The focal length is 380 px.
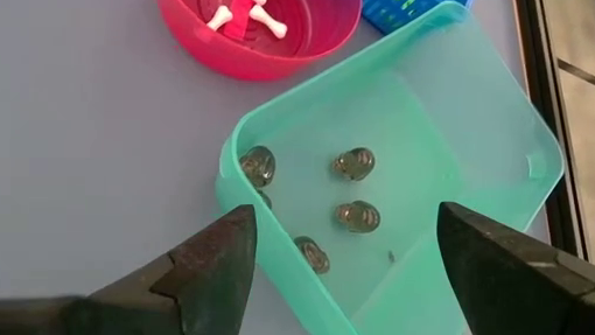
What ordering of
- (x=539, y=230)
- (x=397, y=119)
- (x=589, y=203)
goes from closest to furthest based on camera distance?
1. (x=397, y=119)
2. (x=539, y=230)
3. (x=589, y=203)

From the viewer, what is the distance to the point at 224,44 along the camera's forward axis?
0.179 meters

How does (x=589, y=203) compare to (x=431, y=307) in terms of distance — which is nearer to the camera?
(x=431, y=307)

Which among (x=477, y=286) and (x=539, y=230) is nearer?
(x=477, y=286)

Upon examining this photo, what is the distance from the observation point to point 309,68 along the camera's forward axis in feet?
0.815

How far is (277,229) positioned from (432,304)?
0.330ft

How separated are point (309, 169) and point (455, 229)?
13.8 cm

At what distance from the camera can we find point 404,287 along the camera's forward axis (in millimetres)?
220

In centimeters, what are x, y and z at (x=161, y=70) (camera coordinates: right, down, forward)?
(-7.3, -5.2, 20.4)

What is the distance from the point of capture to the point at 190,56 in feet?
0.700

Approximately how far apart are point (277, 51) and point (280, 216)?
10.0 centimetres

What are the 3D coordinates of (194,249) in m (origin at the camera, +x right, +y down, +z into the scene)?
(-0.021, 0.017, 0.078)

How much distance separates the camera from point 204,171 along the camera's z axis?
0.199 m

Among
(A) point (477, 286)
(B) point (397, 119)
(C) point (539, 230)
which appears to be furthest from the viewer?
(C) point (539, 230)

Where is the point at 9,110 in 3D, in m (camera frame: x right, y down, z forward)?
(-0.127, -0.025, 0.170)

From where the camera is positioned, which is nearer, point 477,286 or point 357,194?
point 477,286

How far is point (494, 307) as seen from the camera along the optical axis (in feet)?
0.254

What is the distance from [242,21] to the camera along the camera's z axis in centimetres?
22.7

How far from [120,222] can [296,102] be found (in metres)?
0.099

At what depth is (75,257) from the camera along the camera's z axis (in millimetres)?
165

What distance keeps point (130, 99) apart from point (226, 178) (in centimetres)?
7.9

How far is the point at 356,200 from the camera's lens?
0.769 feet

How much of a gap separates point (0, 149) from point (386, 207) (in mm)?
203
